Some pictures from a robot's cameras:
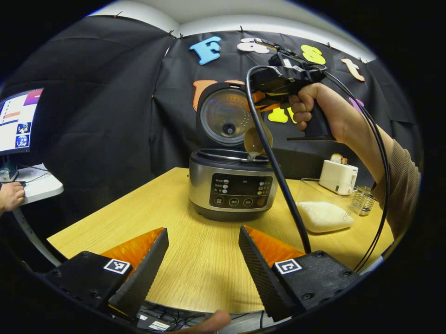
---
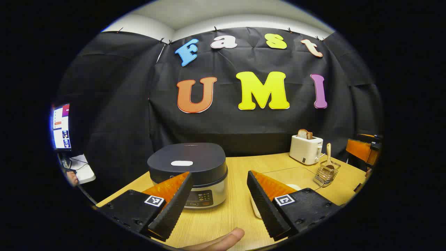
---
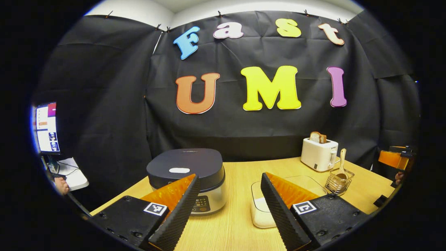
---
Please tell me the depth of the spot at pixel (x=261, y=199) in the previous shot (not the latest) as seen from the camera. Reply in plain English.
Around 79 mm.
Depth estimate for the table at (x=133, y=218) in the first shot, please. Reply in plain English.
Estimated at 240 mm.
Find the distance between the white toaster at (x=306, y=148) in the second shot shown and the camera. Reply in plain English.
That's 432 mm.
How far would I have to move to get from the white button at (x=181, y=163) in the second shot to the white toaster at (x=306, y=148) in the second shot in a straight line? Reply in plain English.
560 mm or so.
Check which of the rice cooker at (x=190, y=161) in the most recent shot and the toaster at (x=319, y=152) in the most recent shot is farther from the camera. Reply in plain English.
The toaster is further.
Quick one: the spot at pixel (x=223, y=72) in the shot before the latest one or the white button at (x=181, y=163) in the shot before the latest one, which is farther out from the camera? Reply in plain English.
The spot at pixel (x=223, y=72) in the shot before the latest one is deeper.
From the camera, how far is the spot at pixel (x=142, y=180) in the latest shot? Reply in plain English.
Its depth is about 469 mm.
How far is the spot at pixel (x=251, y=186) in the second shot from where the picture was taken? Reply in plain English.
Roughly 118 mm from the viewpoint.
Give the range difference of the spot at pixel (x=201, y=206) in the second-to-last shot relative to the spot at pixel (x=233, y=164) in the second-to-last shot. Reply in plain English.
Around -376 mm, I think.
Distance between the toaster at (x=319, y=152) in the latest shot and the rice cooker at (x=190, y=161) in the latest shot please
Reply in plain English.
Roughly 531 mm.
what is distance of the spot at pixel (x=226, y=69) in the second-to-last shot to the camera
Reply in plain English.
653 mm from the camera.
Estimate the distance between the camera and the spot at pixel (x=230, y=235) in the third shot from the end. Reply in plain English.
243 mm or so.
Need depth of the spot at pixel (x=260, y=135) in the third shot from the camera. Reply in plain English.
That's 675 mm.
